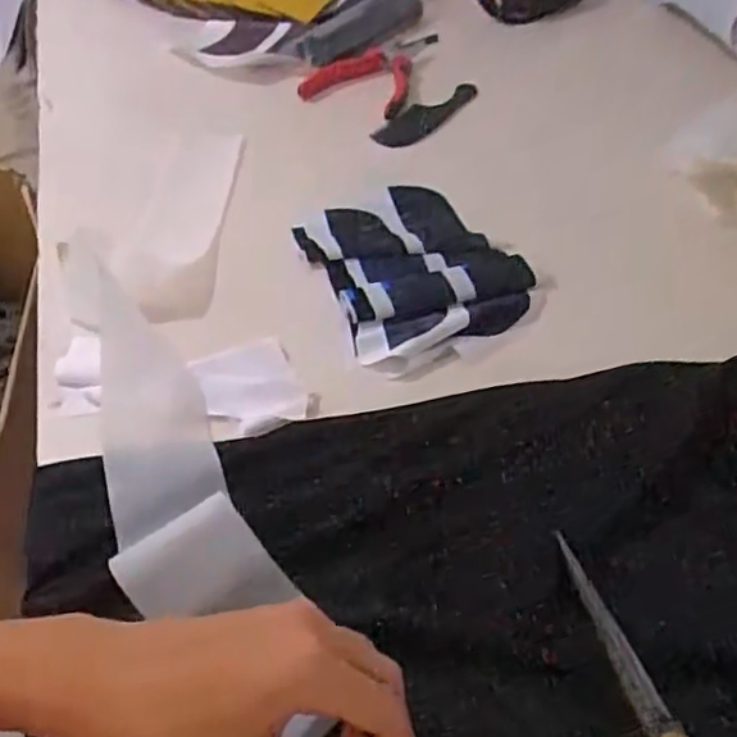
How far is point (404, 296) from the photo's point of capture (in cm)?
57.7

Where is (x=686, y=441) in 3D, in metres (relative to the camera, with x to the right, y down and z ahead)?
(0.186, 0.043, 0.452)

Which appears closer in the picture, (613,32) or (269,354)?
(269,354)

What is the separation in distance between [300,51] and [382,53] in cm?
11.5

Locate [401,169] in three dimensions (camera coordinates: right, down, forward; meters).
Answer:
(0.033, -0.199, 0.766)

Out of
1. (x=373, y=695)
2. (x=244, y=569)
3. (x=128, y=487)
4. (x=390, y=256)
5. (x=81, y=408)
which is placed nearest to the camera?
(x=373, y=695)

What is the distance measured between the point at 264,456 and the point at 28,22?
0.845 meters

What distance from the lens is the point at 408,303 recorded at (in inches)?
22.47

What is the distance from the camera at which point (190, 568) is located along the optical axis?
1.278 ft

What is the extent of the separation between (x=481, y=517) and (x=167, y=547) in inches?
6.83

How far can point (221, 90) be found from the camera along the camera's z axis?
0.876 m

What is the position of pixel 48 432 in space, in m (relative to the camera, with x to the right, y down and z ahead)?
(-0.204, 0.041, 0.487)

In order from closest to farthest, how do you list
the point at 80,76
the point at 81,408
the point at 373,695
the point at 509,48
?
the point at 373,695 → the point at 81,408 → the point at 80,76 → the point at 509,48

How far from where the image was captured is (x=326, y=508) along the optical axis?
0.441 meters

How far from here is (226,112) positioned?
0.855 meters

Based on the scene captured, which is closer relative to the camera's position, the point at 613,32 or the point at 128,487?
the point at 128,487

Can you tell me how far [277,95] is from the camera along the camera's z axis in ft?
2.755

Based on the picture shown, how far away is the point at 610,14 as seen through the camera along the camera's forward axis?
108.2 cm

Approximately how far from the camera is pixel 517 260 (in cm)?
61.2

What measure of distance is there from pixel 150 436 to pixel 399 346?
0.177 m

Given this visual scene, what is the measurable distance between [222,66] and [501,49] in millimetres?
386

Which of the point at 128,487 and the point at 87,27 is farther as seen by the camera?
the point at 87,27

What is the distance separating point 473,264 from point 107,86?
1.746ft
